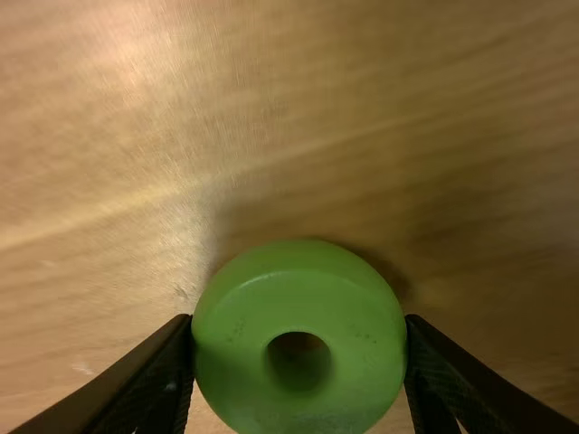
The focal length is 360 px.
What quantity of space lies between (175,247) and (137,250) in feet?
0.04

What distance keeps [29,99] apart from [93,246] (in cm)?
4.2

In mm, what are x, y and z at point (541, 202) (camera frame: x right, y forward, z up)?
(68, 95, 3)

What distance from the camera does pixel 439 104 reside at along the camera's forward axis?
9.0 centimetres

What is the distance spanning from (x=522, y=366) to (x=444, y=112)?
0.08 metres

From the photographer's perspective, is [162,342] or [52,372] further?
[52,372]

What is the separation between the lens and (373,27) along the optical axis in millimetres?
86

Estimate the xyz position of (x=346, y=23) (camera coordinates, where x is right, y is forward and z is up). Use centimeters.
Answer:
(1.3, 8.6, 4.7)

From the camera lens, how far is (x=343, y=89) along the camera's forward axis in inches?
3.54

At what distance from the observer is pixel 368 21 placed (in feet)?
0.28

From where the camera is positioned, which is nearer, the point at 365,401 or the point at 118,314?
the point at 365,401

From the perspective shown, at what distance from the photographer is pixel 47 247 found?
0.10m

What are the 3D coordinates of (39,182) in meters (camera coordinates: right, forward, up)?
(-0.071, 0.098, 0.009)

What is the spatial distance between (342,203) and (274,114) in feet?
0.10

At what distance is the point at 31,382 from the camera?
11.4 centimetres

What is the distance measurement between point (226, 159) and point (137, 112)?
26 millimetres

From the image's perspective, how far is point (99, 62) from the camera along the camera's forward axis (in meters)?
0.09

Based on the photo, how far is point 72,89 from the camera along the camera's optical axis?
0.09 m

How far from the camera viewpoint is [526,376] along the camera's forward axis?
0.11m

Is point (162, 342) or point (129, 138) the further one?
point (129, 138)

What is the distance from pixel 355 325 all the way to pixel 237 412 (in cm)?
3.5
